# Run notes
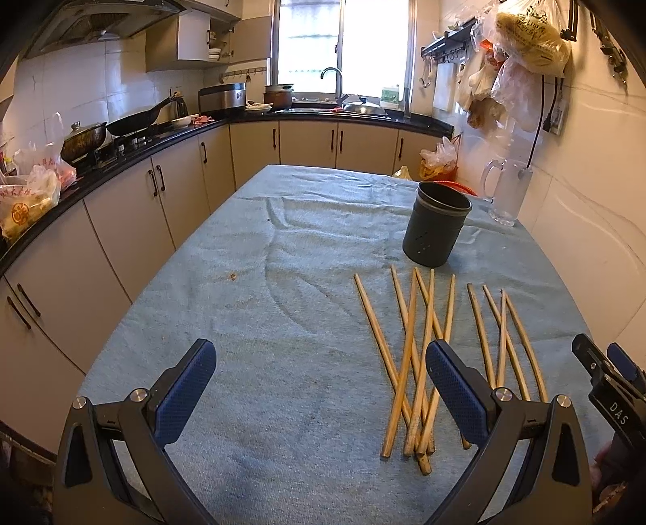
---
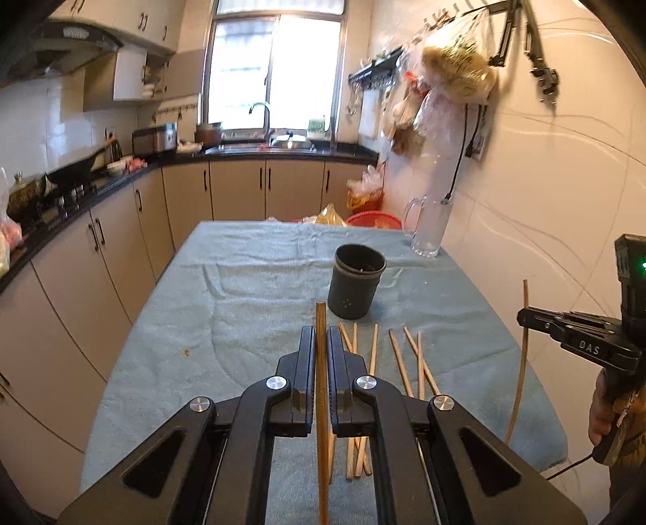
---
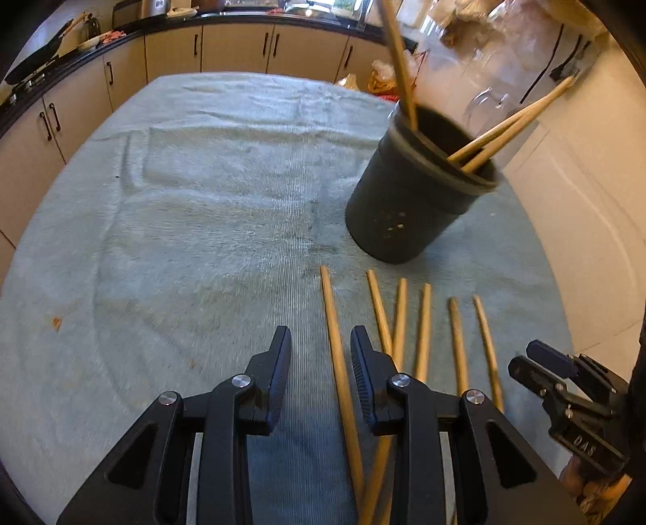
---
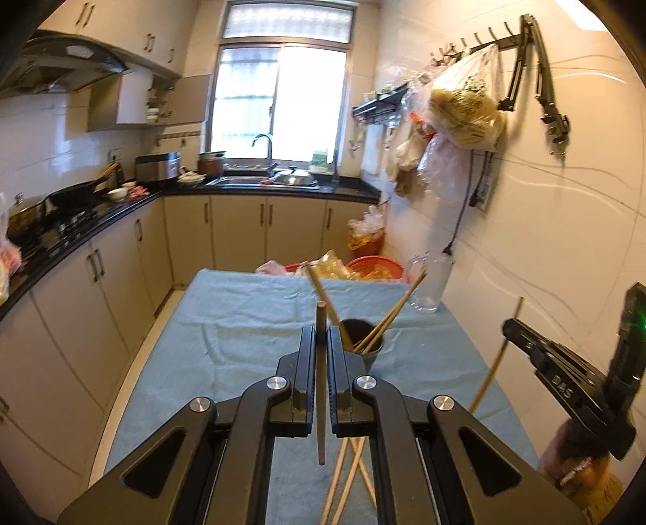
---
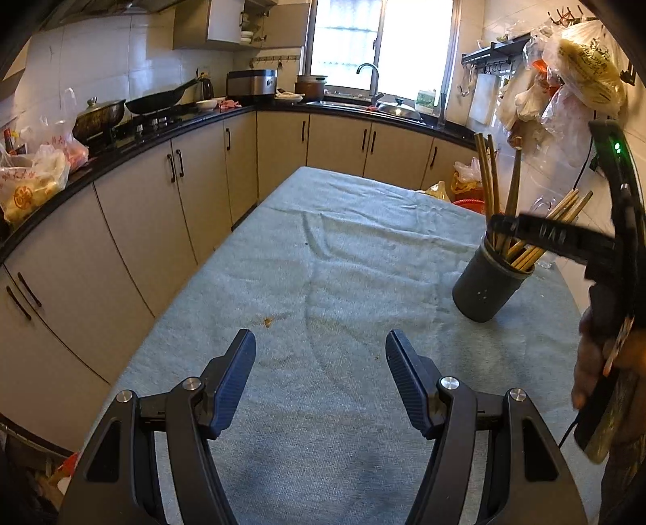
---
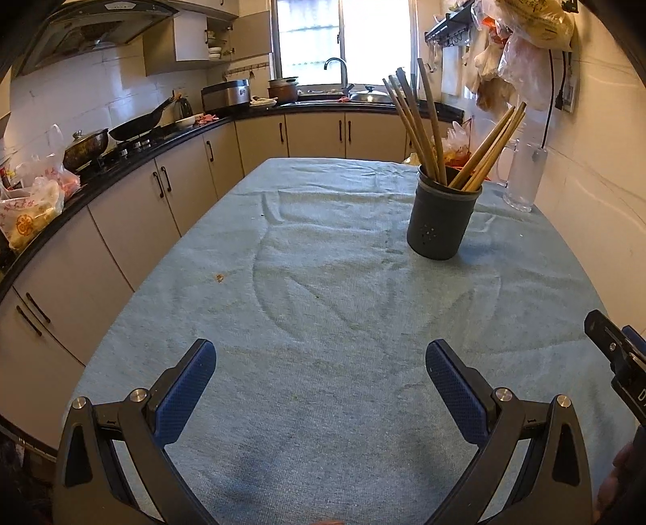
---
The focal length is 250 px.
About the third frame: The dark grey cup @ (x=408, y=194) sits 135 mm from the camera.
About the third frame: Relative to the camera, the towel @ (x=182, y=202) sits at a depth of 170 mm.
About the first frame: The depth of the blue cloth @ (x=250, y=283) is 294 mm.
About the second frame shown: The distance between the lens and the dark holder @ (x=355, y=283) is 364 mm.
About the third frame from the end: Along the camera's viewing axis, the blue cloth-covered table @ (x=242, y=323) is 502 mm out.
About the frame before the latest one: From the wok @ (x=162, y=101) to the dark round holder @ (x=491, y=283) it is 1373 mm.
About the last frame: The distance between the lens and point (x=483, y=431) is 54 mm.
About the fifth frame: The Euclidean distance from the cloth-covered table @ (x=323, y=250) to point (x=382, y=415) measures 229 mm.
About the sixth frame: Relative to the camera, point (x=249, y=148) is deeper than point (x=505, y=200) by 1067 mm.
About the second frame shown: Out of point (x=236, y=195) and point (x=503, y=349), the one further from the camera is point (x=236, y=195).
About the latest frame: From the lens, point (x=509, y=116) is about 193 mm away.
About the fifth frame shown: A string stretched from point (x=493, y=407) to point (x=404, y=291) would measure 252 mm.
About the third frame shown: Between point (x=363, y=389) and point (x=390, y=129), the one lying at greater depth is point (x=390, y=129).
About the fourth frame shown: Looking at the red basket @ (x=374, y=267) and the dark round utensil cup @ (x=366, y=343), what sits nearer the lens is the dark round utensil cup.
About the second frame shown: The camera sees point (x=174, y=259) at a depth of 487 mm.
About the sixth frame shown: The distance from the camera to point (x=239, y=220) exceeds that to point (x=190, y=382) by 291 mm.
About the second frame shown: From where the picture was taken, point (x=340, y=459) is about 214 mm away.
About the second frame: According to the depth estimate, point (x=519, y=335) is 473 mm from the camera.
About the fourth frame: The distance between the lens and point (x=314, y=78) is 1651 mm.
